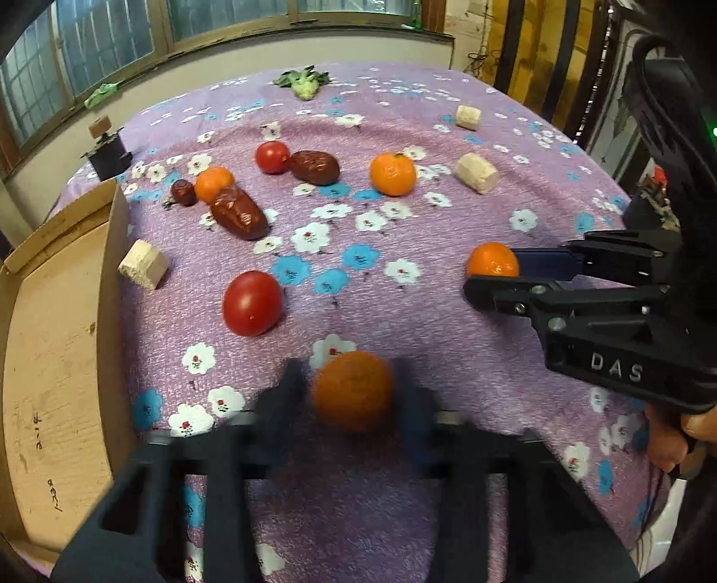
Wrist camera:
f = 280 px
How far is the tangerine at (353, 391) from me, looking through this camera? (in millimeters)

99

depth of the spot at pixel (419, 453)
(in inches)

2.7

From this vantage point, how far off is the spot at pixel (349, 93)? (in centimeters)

35.9

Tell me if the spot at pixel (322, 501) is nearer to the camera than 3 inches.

no

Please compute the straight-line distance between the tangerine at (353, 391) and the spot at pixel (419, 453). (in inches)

1.4

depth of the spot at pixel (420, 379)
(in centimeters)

12.5

